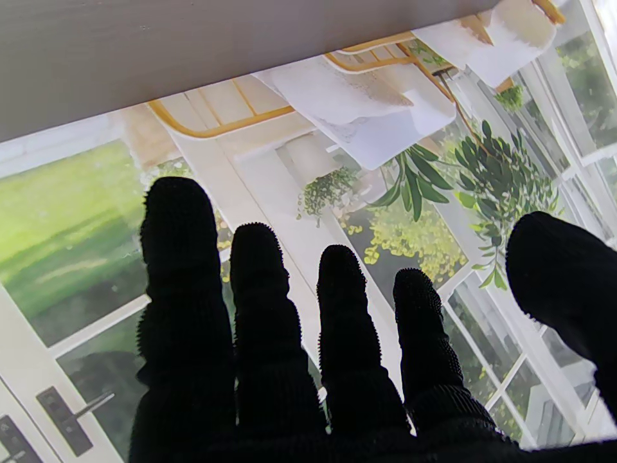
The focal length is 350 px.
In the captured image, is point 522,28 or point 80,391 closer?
point 80,391

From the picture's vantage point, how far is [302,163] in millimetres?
509

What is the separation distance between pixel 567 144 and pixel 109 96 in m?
0.966

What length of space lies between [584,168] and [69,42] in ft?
3.399

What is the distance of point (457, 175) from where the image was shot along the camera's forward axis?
2.009 feet

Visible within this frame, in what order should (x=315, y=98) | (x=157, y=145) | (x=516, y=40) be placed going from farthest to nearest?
(x=516, y=40)
(x=315, y=98)
(x=157, y=145)

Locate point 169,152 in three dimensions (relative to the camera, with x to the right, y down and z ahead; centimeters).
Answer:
(-17.1, -9.9, 45.5)

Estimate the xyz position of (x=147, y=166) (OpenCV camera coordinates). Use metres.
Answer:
(-0.192, -0.078, 0.443)

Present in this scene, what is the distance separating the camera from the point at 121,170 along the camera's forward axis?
1.421 feet

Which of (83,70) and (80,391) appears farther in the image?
(80,391)

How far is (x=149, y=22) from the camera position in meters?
0.313

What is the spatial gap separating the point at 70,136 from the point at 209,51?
0.186 m

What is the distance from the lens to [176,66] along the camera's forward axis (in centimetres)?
40.9

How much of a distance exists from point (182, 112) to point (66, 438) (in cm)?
38.4

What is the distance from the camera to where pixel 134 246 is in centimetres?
42.0

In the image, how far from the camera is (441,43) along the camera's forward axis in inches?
27.80

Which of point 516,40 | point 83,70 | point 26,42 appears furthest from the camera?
point 516,40

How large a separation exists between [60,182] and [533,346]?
72.7 centimetres

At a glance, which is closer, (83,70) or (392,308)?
(83,70)

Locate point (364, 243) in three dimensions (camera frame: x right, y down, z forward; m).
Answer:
(0.084, 0.017, 0.509)

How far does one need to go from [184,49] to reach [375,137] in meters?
0.306

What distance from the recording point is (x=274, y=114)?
517 mm

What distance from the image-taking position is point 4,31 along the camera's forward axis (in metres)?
0.253
